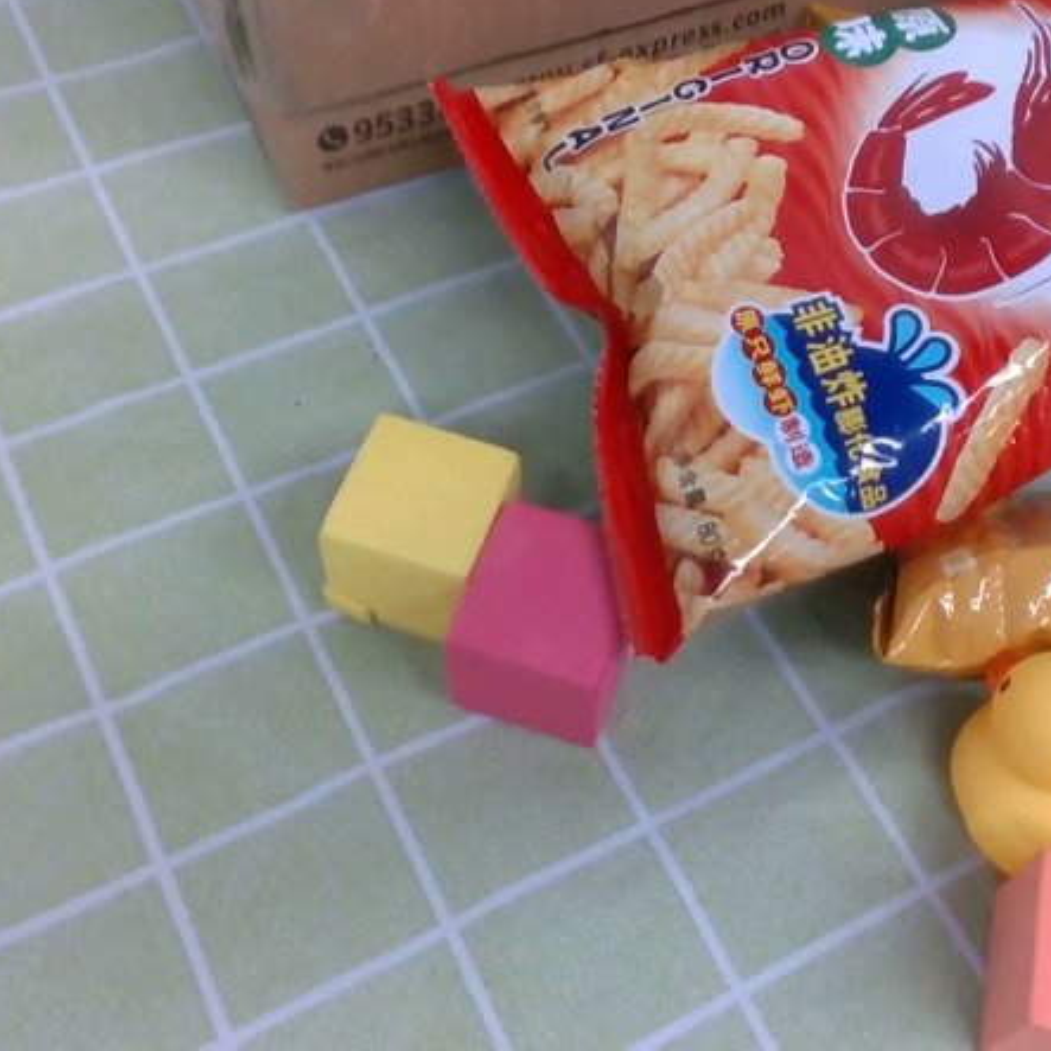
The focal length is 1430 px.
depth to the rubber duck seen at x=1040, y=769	31.3cm.
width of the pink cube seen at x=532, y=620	3.8cm.
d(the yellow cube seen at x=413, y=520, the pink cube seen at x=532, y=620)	3.7cm.
